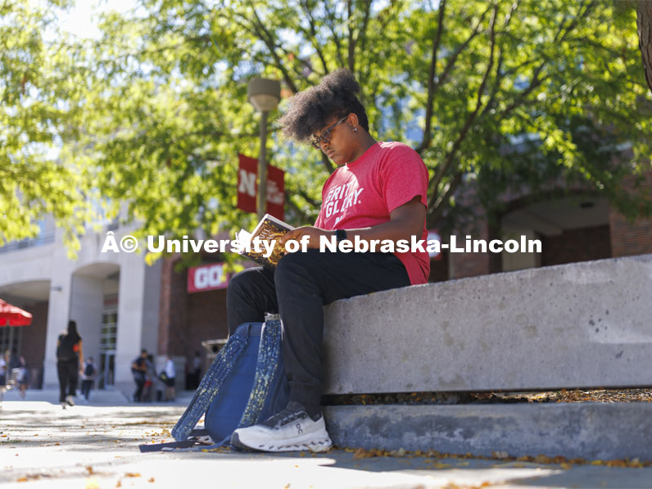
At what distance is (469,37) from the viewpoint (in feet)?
37.8

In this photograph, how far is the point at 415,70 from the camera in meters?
11.7

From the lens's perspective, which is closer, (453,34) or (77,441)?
(77,441)

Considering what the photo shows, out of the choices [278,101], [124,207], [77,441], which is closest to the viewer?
[77,441]

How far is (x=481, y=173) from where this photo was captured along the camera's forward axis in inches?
557

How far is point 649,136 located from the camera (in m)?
10.4

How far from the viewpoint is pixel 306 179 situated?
47.2 feet

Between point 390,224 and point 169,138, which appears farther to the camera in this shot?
point 169,138

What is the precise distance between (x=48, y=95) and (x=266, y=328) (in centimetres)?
895

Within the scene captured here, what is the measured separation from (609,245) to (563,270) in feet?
68.6

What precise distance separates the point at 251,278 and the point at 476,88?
8.68m

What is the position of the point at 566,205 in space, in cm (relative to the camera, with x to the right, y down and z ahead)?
(722, -118, 1985)

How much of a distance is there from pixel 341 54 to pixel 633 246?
9726 mm

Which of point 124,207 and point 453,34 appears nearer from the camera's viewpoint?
point 453,34

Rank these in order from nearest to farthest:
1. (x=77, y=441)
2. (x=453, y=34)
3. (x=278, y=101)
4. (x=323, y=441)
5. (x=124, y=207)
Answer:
(x=323, y=441)
(x=77, y=441)
(x=278, y=101)
(x=453, y=34)
(x=124, y=207)

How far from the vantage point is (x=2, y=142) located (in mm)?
12587

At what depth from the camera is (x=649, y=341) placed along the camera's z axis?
2.53 m

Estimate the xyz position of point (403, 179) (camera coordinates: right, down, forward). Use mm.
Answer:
(400, -335, 3415)

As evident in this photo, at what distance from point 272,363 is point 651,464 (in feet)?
5.84

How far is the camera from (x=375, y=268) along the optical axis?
349 centimetres

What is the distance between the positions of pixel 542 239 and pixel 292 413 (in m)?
21.7

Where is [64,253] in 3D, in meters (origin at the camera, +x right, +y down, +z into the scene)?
(-11.75, 0.40, 29.52)

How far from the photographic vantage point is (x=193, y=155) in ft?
40.7
